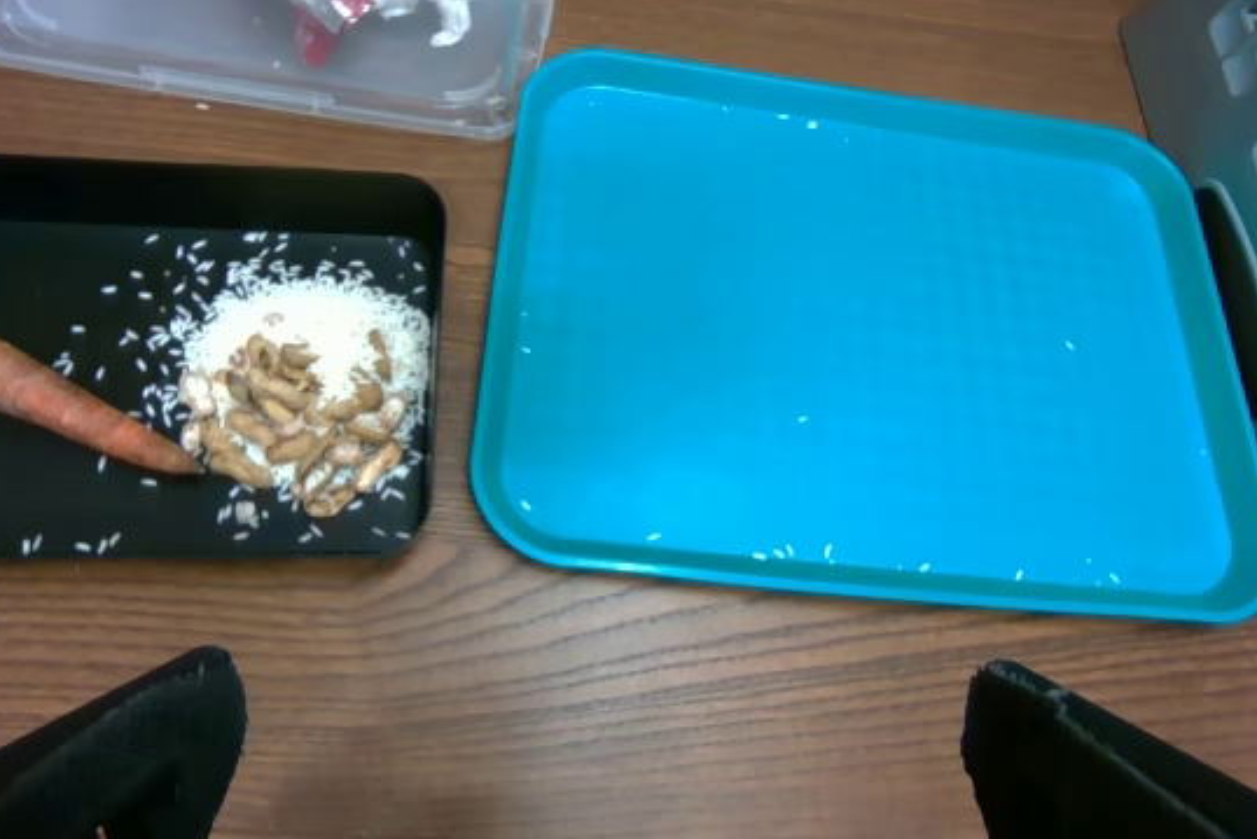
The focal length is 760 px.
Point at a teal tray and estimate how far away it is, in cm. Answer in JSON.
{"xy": [863, 379], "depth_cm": 40.3}
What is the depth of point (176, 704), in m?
0.081
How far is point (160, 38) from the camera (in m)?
0.410
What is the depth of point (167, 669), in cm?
8.3
